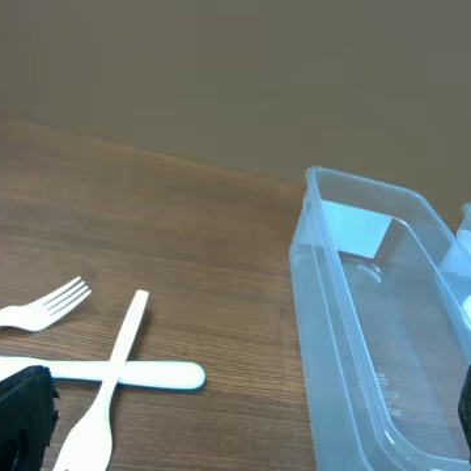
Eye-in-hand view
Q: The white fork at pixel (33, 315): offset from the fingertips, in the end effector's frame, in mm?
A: 162 to the left; 112 down; 175 forward
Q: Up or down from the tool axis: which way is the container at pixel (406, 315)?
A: down
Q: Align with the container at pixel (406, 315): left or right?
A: right
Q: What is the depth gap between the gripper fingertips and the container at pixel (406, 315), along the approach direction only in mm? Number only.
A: 280
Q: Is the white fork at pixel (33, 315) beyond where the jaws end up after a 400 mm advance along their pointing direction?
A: No
